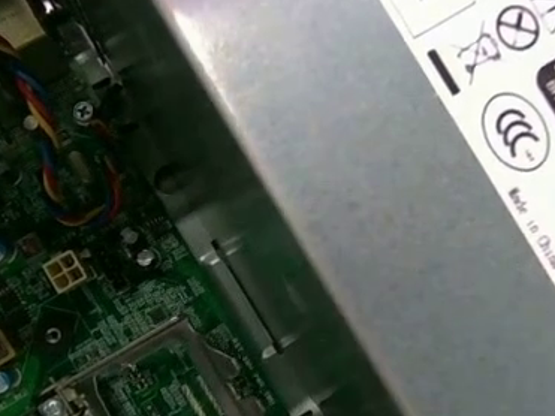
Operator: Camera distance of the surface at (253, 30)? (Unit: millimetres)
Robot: 54 millimetres
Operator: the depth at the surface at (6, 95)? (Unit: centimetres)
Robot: 17.2 centimetres
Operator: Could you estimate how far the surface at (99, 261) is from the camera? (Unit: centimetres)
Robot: 18.5 centimetres
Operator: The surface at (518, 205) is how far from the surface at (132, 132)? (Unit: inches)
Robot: 6.2 inches
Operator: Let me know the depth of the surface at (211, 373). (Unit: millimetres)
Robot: 184 millimetres
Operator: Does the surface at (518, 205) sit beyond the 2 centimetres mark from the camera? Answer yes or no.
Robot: yes
